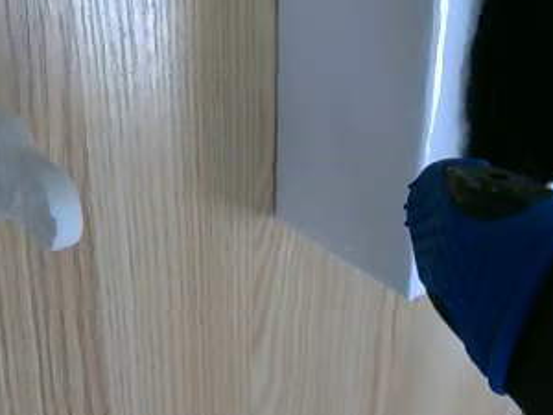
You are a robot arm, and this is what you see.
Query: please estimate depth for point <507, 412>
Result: Close to 21.0 inches.
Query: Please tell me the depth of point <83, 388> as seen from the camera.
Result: I'd say 11.4 inches.
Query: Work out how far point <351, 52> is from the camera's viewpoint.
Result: Point <351, 52> sits about 9.8 inches away.
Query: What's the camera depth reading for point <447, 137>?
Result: The camera is 9.4 inches from point <447, 137>.
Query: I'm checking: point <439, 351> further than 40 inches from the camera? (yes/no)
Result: No
